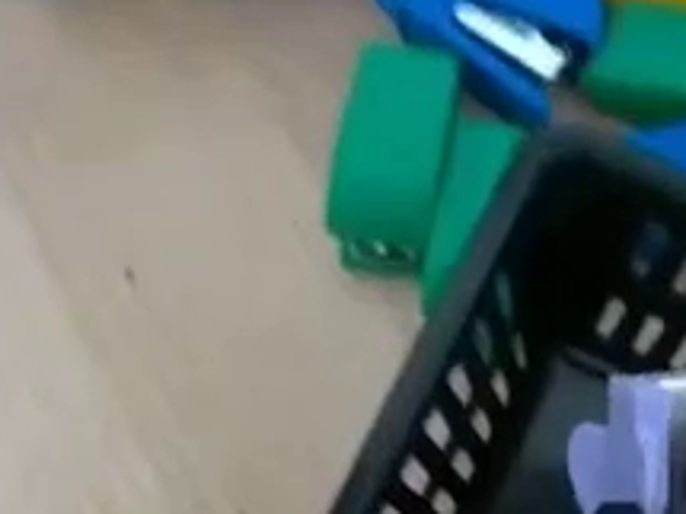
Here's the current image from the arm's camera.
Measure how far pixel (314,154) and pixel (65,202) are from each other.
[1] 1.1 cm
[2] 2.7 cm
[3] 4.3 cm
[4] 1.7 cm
3

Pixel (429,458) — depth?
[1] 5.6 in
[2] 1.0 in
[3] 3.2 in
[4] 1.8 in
1

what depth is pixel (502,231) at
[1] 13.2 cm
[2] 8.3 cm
1

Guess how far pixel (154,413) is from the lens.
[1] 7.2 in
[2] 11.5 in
1

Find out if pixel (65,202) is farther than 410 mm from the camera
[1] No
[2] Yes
1

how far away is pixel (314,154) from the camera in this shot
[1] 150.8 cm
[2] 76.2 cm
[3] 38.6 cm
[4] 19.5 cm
4

